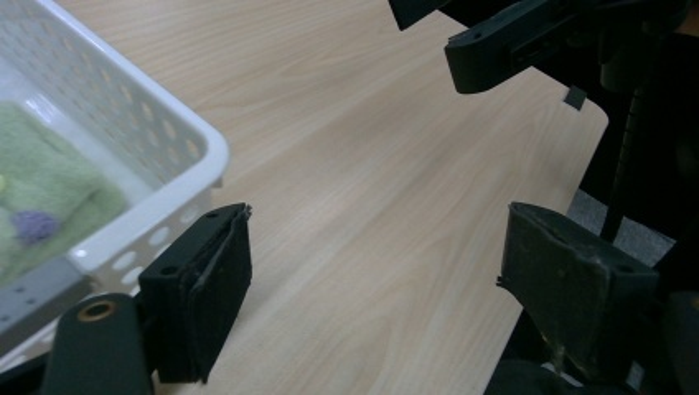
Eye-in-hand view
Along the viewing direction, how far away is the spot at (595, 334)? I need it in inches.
2.5in
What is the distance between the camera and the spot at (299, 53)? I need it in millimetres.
336mm
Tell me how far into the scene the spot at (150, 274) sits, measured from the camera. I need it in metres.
0.063m
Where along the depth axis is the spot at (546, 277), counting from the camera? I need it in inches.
3.0in
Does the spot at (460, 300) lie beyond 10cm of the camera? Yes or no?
yes
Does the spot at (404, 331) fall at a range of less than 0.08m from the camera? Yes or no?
no
